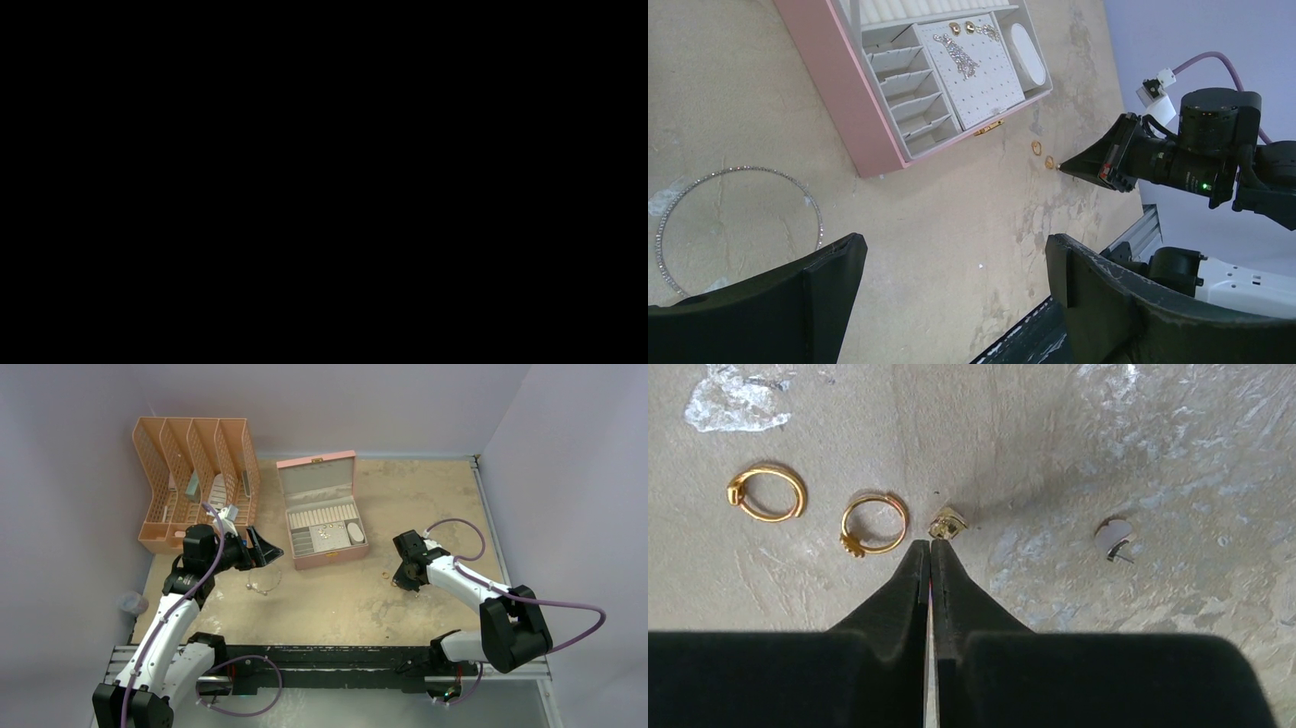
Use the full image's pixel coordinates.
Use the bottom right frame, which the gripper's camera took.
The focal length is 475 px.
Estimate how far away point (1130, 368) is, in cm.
12.7
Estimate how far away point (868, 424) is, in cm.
14.3
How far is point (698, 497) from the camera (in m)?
0.162
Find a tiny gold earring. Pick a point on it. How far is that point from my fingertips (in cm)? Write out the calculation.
Where the fingertips would meet: at (930, 548), depth ≈ 15.0 cm
Tiny gold earring: at (948, 523), depth ≈ 15.5 cm
Ahead = object depth - fingertip depth = 15.5 - 15.0 = 0.5 cm
Right of the fingertips ≈ 0.6 cm
Down from the fingertips ≈ -0.8 cm
Distance = √(ahead² + right² + down²) = √(0.5² + 0.6² + (-0.8)²) = 1.1 cm
